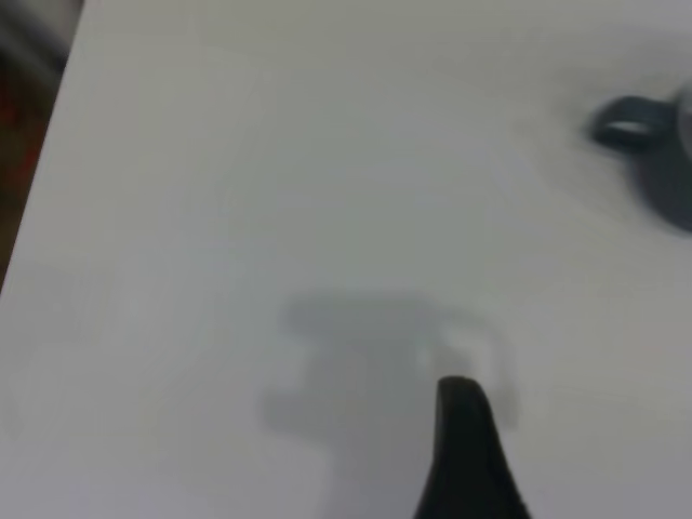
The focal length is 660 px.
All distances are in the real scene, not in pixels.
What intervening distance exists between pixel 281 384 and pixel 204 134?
0.610 ft

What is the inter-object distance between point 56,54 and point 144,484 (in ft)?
1.09

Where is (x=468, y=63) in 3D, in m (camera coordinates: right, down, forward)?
(0.080, -0.142, 0.462)

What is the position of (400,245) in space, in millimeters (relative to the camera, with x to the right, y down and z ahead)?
(32, -14, 447)

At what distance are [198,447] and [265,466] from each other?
0.155ft

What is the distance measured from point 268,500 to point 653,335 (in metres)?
0.27

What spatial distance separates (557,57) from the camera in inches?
17.95

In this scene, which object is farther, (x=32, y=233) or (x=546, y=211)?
(x=32, y=233)

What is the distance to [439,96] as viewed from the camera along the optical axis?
0.46 m

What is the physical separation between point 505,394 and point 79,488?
0.29 meters

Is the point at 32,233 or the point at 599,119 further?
the point at 32,233

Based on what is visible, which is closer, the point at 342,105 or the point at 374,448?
the point at 374,448

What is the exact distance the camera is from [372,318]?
442 mm

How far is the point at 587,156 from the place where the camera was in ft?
1.45

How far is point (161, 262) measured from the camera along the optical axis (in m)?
0.46

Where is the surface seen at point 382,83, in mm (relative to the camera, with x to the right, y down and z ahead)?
(20, -129, 466)

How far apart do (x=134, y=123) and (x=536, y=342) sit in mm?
320

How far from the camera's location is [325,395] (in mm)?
438

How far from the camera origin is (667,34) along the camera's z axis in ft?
1.48

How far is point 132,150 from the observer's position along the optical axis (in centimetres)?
47.9

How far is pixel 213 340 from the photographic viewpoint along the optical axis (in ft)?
1.48
